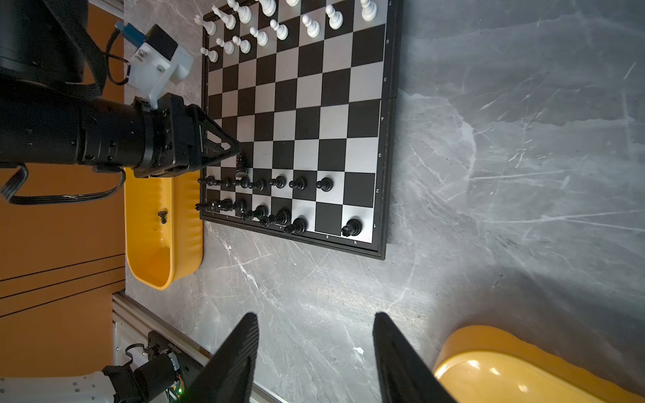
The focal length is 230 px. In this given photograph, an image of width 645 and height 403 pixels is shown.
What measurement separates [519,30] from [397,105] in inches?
4.35

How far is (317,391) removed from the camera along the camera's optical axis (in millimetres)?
313

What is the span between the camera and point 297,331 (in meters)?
0.33

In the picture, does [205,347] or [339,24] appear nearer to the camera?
[339,24]

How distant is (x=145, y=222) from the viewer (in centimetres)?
46.8

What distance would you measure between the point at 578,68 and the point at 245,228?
38.2 cm

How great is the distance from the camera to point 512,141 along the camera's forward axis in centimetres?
20.3

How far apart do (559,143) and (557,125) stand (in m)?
0.01

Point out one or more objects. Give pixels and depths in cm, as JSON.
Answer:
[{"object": "yellow tray", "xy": [185, 227], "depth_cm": 38.5}, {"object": "desk", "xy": [489, 175], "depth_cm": 21.2}]

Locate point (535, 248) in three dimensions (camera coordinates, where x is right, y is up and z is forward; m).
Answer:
(0.193, -0.044, 0.197)

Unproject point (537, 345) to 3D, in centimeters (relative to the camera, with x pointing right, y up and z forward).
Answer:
(19.6, -12.4, 19.9)

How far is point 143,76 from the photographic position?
233 millimetres

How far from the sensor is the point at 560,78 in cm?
18.7

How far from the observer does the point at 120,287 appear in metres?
0.66

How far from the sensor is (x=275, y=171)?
0.31 meters

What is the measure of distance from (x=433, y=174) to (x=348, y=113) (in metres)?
0.11

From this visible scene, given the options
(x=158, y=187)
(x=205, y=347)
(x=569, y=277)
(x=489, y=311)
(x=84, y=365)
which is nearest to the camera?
(x=569, y=277)

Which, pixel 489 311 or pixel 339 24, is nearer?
pixel 489 311
